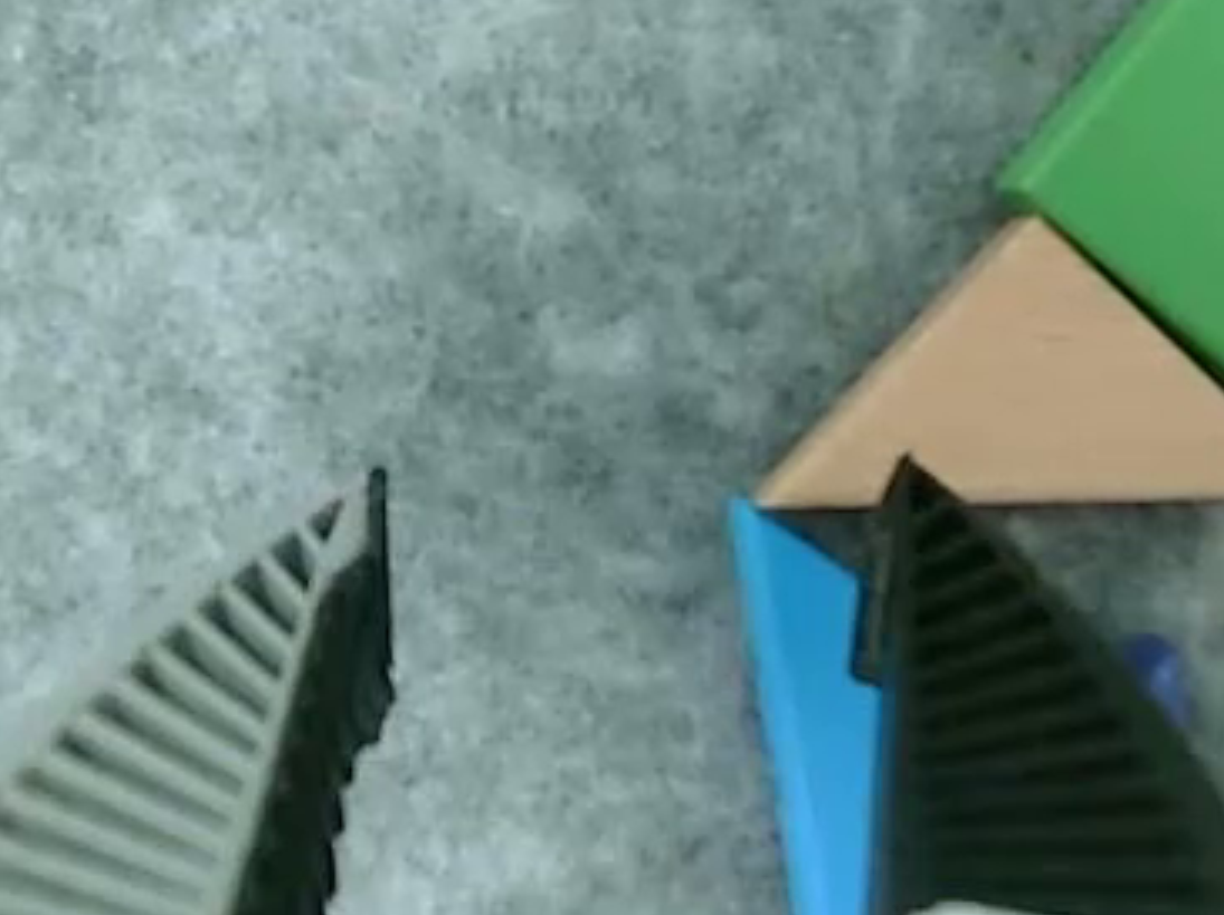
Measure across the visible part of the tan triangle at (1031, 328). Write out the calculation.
Real size ~ 2.4 cm
Opposite edges: (1029, 216), (1036, 504)
Size in pixels = sqrt((1036 - 1029)**2 + (504 - 216)**2) = 288 px
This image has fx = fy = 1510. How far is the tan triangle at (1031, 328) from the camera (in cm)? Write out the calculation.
Distance from the camera = focal length * real size / size in pixels = 1510 * 2.4 / 288 = 12.6 cm
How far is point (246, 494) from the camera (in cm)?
13.9
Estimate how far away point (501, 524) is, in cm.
13.9
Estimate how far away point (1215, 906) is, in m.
0.079
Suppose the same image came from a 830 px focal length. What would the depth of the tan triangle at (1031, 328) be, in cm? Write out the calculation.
Distance from the camera = focal length * real size / size in pixels = 830 * 2.4 / 288 = 6.9 cm
